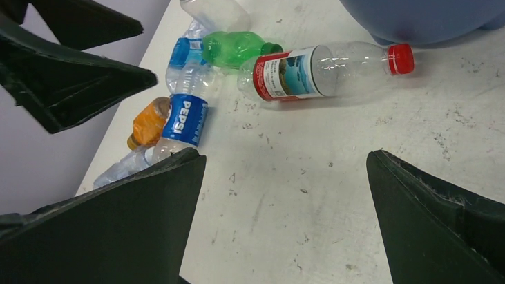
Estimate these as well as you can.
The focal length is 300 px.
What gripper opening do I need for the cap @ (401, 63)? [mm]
24

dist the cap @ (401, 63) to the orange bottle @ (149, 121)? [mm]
421

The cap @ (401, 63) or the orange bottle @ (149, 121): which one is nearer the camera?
cap

